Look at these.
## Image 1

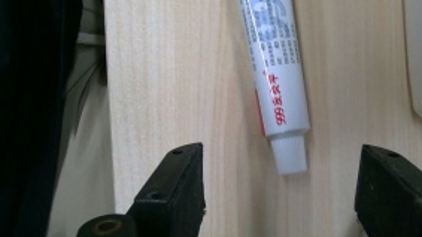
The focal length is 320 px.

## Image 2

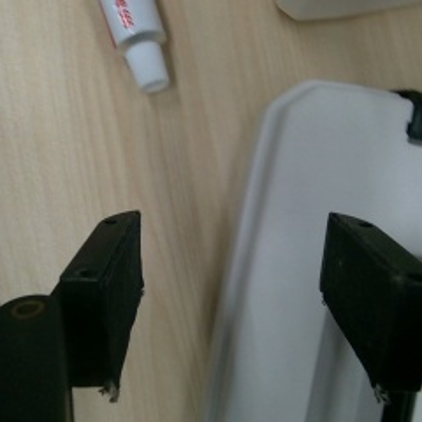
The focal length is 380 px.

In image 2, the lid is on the left.
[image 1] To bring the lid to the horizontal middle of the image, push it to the left.
